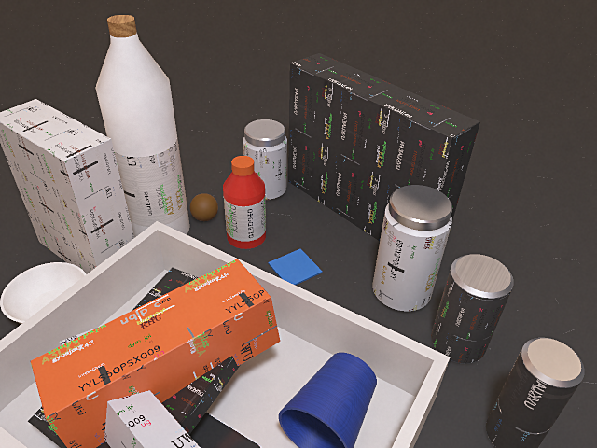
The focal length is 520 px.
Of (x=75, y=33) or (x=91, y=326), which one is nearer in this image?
(x=91, y=326)

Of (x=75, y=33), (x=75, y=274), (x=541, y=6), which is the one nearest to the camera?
(x=75, y=274)

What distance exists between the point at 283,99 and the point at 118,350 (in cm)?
76.6

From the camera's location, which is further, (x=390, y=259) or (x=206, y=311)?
(x=390, y=259)

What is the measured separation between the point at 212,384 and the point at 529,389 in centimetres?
29.3

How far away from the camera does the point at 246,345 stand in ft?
1.73

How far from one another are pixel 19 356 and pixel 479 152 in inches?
32.18

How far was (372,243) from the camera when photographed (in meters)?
0.77

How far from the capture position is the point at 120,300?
2.155 ft

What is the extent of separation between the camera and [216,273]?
0.55 metres

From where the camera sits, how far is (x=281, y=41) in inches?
54.57

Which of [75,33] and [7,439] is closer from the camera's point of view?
[7,439]

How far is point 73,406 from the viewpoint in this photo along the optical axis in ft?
1.45

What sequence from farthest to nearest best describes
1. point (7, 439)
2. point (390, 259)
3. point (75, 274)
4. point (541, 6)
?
1. point (541, 6)
2. point (75, 274)
3. point (390, 259)
4. point (7, 439)

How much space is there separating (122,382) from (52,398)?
58 millimetres

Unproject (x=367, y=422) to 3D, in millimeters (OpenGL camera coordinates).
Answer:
(74, -210, -550)

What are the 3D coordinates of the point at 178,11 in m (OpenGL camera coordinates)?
(-0.358, 0.634, -1.549)

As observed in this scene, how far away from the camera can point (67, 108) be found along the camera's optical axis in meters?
1.07

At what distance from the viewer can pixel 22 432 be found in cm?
53.1

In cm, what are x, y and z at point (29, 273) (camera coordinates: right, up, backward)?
(-34.7, -6.4, -66.9)

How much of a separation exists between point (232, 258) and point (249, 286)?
0.11 m

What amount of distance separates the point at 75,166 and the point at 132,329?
0.655 feet

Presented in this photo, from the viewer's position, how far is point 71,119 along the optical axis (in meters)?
0.62
